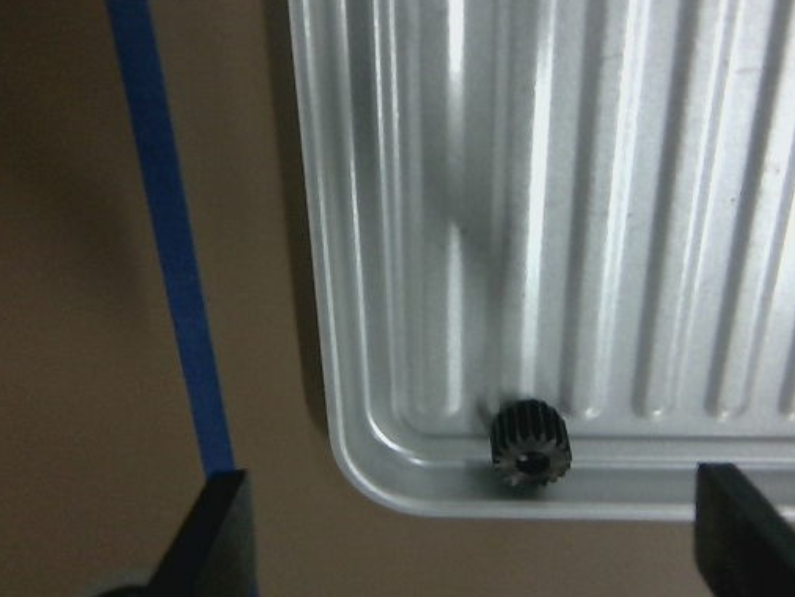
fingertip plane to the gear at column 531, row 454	0.042 meters
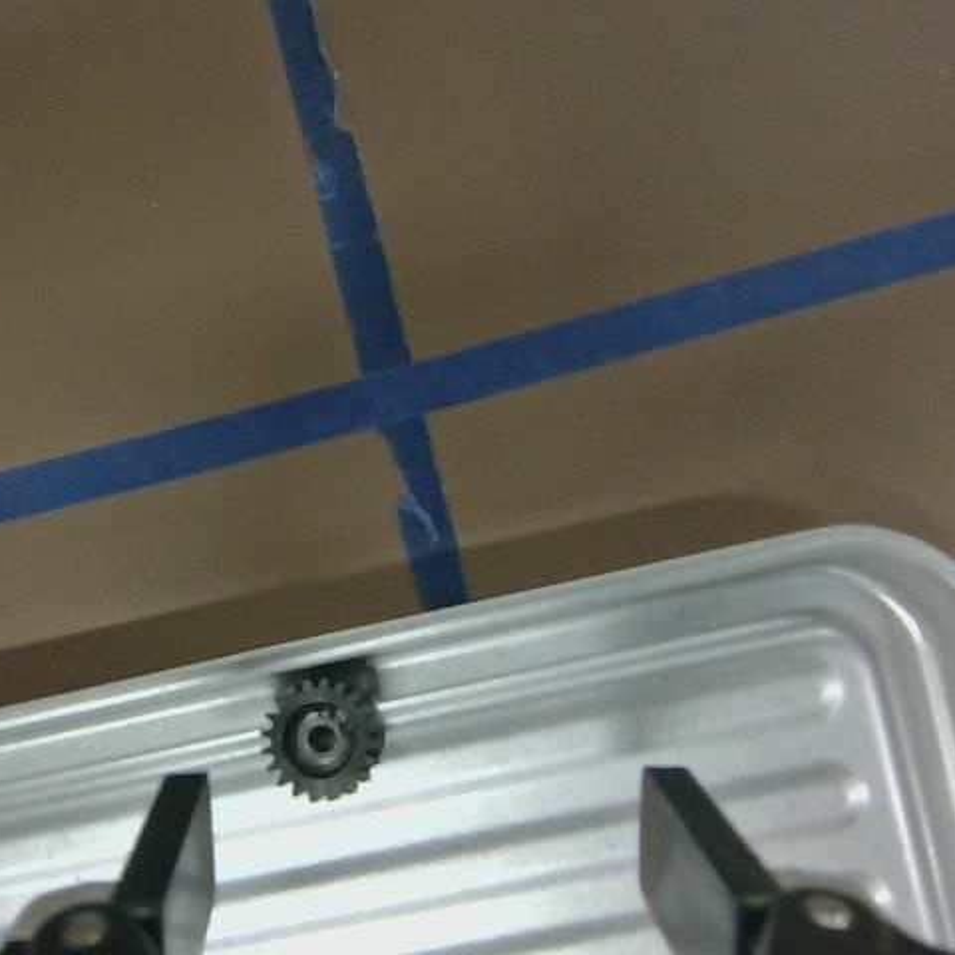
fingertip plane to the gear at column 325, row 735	0.012 meters
